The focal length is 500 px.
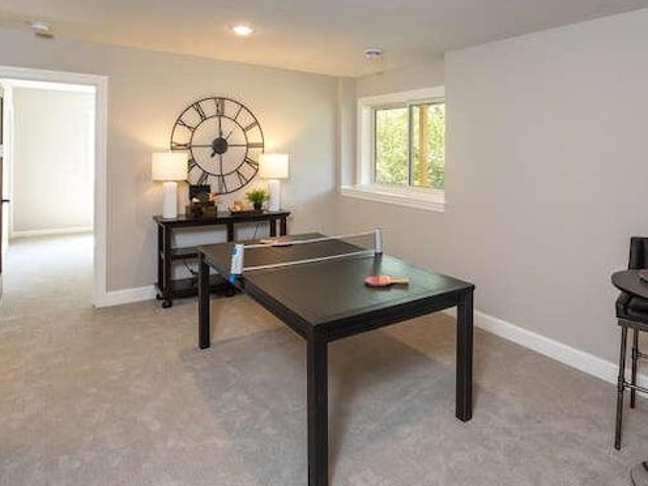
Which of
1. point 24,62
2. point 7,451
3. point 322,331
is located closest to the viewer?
point 322,331

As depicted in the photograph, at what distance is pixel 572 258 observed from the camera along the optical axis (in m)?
3.05

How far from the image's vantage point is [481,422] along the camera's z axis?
2428mm

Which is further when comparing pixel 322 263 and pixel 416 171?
pixel 416 171

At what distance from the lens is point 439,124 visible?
4479mm

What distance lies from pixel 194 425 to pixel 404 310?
3.93ft

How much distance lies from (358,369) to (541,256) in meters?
1.44

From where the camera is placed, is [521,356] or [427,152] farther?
[427,152]

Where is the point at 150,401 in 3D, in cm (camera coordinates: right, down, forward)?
(-92, 85, 272)

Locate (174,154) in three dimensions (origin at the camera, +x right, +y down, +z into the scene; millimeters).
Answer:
(-1241, -737, 4243)

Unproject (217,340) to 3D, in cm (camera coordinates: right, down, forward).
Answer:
(-75, 69, 358)

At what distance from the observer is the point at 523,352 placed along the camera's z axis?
331 centimetres

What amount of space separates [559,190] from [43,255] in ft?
20.3

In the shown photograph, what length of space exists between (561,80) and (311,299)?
218cm

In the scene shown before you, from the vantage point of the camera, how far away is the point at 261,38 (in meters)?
3.66

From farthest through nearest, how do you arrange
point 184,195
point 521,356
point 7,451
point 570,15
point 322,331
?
point 184,195 → point 521,356 → point 570,15 → point 7,451 → point 322,331

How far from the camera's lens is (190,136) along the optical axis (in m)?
4.57

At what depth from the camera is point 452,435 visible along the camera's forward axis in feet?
7.64

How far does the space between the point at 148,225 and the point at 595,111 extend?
142 inches

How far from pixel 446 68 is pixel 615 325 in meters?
2.30

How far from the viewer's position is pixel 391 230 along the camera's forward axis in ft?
15.5

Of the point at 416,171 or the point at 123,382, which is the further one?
the point at 416,171

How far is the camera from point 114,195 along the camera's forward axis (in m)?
4.32
